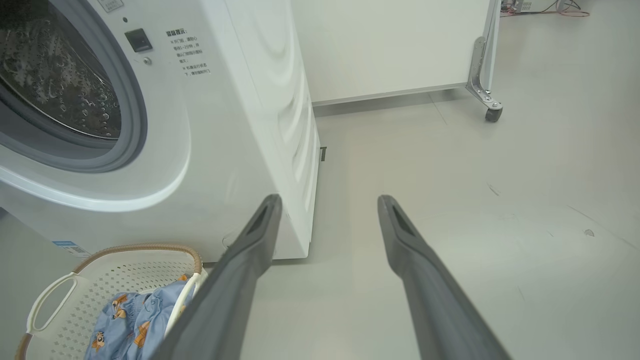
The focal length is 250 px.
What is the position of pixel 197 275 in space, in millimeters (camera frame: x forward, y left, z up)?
(396, 199, -127)

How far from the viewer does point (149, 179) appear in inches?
15.65

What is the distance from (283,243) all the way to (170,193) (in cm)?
21.4

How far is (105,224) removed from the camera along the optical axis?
0.458 m

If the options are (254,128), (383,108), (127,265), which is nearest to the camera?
(254,128)

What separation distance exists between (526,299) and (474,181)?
0.312m

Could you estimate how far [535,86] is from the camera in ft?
2.948

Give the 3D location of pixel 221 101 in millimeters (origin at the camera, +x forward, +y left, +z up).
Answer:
(280, 113, 111)

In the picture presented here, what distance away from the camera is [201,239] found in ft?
1.569

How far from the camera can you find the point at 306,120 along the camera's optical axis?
649mm

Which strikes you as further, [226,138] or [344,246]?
[344,246]

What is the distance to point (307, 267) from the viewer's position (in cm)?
53.6

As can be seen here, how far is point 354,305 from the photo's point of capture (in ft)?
1.515

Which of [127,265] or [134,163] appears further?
[127,265]

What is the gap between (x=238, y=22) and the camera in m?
0.287

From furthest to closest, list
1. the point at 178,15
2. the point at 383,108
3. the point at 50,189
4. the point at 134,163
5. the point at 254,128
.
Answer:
the point at 383,108 > the point at 50,189 > the point at 134,163 > the point at 254,128 > the point at 178,15

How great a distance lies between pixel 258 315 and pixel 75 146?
0.441 meters

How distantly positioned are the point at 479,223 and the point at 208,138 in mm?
563

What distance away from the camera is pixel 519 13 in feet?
5.394

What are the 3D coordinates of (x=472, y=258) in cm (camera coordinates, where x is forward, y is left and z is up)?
(48.5, -30.7, -12.2)

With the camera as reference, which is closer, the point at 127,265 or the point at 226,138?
the point at 226,138

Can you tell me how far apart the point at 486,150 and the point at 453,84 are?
0.319 m

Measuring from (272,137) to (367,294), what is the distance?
34.1 centimetres
